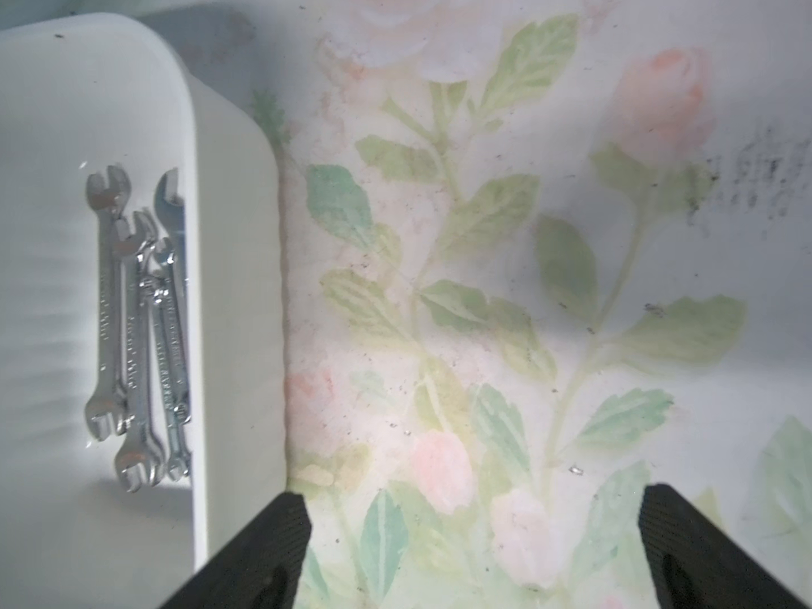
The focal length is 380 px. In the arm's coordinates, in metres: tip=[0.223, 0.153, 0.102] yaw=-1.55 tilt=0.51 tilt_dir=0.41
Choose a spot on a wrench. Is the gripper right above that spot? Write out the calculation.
Wrench: pixel (105, 408)
Spot straight below the gripper: (503, 394)
Error right in the picture ≈ -0.234 m
Error up in the picture ≈ -0.020 m
Picture right, in the arm's axes = (cos(yaw), sin(yaw)) = (cos(-1.55), sin(-1.55)) = (0.021, -1.000)
Picture up, in the arm's axes = (-sin(yaw), cos(yaw)) = (1.000, 0.021)
Move = error right × picture right + error up × picture up = -0.234 × (0.021, -1.000) + (-0.020) × (1.000, 0.021) = (-0.025, 0.234) m
Goal = tip + move = (0.223, 0.153) + (-0.025, 0.234) = (0.198, 0.387) m
Distance to move = √((-0.025)² + 0.234²) = 0.235 m
Lined up (within 0.02 m)? 0.235 ≥ 0.02, so no
